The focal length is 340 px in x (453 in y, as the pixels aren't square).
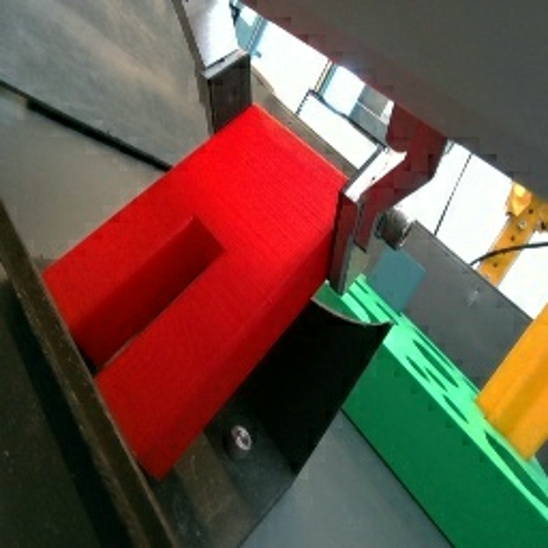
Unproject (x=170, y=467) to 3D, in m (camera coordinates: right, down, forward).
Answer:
(-0.033, 0.049, 0.112)

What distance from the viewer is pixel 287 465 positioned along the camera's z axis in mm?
156

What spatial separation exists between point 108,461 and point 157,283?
0.066 meters

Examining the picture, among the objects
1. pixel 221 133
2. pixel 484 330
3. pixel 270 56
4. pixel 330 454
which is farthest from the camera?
pixel 270 56

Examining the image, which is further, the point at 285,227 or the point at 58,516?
the point at 285,227

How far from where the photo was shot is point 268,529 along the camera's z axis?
5.20 inches

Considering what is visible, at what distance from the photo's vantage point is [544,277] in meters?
2.453

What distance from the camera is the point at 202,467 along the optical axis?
0.403 ft

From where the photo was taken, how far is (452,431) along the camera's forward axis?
0.712 ft

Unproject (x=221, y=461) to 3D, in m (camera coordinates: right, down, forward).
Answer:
(-0.018, 0.055, 0.131)

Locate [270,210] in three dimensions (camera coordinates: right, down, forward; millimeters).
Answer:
(1, -18, 128)

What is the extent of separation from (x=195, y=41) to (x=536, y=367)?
317 millimetres

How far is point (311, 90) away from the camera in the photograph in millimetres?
2493

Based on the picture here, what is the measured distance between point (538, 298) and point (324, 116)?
6.304 ft

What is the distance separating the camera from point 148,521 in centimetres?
6.5

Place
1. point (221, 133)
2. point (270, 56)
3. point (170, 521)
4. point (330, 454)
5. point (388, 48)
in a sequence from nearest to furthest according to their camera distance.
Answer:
point (388, 48) → point (170, 521) → point (221, 133) → point (330, 454) → point (270, 56)

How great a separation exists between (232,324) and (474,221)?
2926 millimetres

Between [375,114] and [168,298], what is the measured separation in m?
4.562

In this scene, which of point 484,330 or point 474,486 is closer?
point 474,486

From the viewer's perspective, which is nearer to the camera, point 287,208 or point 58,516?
point 58,516

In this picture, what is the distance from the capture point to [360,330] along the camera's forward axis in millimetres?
142

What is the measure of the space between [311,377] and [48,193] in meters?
0.174

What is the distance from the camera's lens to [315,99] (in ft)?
8.196
